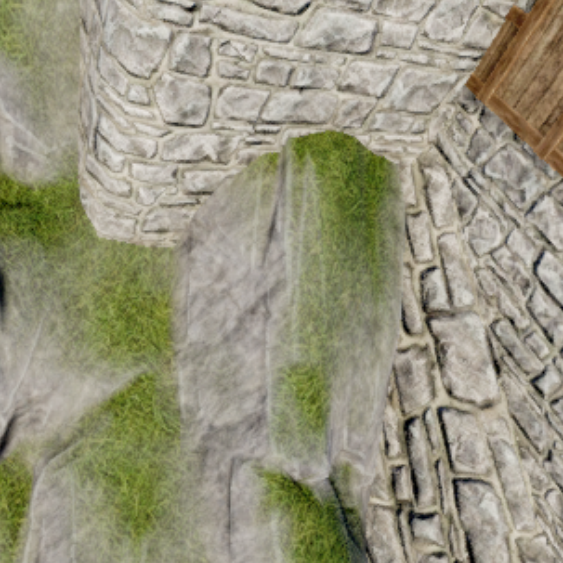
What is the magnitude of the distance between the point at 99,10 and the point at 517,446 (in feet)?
21.1

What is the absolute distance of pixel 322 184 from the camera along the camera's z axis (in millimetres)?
6416

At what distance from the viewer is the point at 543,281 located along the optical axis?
6405 mm

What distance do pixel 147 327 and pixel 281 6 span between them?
12.7ft

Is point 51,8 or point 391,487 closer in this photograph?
point 51,8

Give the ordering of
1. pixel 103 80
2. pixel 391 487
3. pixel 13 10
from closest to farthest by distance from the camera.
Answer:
pixel 103 80, pixel 13 10, pixel 391 487

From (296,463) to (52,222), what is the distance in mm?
3750

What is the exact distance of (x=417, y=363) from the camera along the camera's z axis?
303 inches

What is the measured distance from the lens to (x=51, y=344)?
666cm

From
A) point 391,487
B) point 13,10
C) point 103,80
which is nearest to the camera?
point 103,80

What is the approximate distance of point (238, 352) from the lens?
660 cm

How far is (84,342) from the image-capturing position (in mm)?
6791

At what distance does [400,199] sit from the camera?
299 inches

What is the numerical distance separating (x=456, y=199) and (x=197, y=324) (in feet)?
11.3

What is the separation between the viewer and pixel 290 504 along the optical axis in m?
6.17

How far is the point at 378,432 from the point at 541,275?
270cm

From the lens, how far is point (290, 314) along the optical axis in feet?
20.8

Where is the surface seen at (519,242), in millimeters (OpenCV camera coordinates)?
(2543, -465, 6604)

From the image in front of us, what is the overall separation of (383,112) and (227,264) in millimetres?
2523

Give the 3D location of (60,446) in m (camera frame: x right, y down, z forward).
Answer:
(-2.57, 1.86, 6.97)

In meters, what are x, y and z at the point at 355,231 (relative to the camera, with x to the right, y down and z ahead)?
(0.81, -0.60, 6.75)

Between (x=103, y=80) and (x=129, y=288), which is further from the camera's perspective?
(x=129, y=288)

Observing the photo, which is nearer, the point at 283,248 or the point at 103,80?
the point at 103,80
